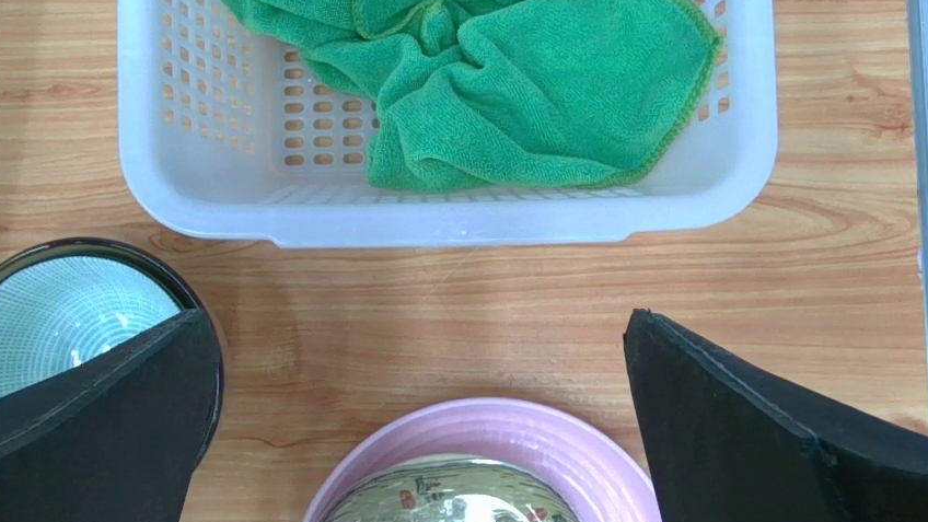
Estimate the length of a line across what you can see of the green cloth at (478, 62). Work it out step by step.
Physical size ≈ 22.3 cm
Opposite edges: (230, 8), (691, 110)
Size in pixels = √((691 - 230)² + (110 - 8)²) = 472 px
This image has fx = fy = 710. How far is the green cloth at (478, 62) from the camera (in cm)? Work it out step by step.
Distance = focal length · physical size / size in pixels = 710 · 22.3 / 472 = 33.5 cm
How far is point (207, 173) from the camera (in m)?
0.312
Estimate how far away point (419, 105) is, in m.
0.309
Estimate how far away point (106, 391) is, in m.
0.100
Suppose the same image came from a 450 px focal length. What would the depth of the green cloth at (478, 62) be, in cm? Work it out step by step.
Distance = focal length · physical size / size in pixels = 450 · 22.3 / 472 = 21.3 cm
